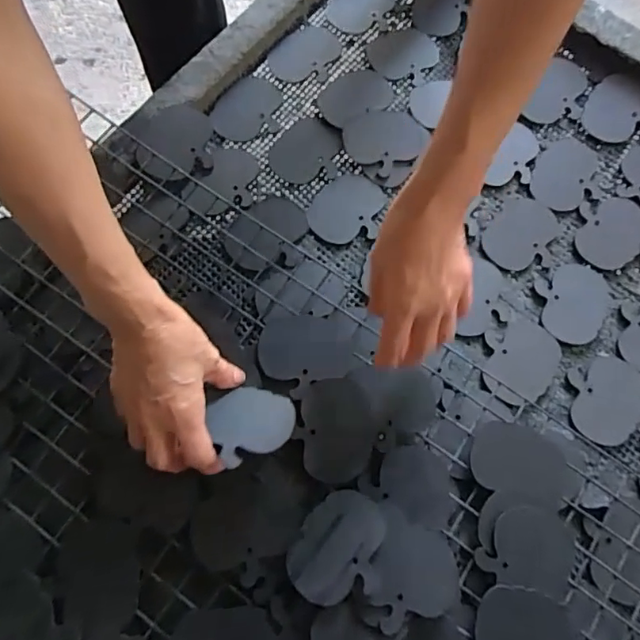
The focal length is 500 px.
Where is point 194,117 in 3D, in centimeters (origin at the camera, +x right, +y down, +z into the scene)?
(-12.5, -20.7, 50.8)

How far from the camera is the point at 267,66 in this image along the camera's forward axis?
20.91 inches

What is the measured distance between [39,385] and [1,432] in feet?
0.142

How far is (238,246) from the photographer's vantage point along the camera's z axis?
18.50 inches

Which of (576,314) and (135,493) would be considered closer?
(135,493)

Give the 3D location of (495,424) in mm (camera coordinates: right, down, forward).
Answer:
(149, 87, 422)

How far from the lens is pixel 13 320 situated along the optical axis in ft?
1.488

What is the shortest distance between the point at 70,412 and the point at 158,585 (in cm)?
15.5

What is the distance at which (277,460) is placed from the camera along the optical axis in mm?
413

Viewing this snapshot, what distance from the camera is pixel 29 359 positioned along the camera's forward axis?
1.460ft

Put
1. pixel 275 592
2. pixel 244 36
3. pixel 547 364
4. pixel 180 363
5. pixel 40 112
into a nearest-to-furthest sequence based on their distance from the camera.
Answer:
1. pixel 40 112
2. pixel 180 363
3. pixel 275 592
4. pixel 547 364
5. pixel 244 36

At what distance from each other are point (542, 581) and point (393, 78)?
48.1cm

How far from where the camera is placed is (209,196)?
476 mm

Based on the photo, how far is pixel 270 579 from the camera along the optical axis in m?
0.395

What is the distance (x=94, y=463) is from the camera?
43.0 cm

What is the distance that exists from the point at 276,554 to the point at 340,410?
11.7 centimetres

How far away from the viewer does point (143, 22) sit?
0.547 metres

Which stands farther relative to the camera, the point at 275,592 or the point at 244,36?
the point at 244,36

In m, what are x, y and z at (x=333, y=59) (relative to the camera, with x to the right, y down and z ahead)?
(0.016, -0.283, 0.526)

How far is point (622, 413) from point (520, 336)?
10.9 centimetres

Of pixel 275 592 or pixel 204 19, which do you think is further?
pixel 204 19

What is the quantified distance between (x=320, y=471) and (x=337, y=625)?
0.104 m

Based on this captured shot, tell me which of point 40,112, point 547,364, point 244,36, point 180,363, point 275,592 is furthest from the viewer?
point 244,36
